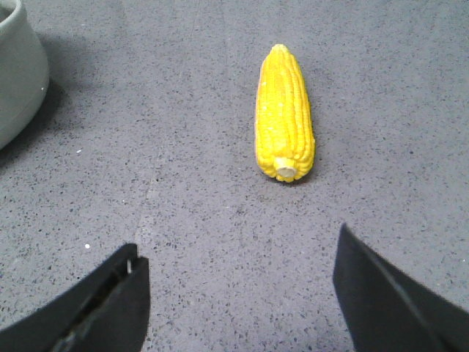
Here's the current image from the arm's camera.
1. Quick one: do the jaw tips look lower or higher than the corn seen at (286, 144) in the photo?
Lower
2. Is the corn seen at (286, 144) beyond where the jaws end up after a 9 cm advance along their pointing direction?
Yes
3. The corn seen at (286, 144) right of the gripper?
Yes
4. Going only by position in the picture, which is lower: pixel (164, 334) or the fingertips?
Pixel (164, 334)
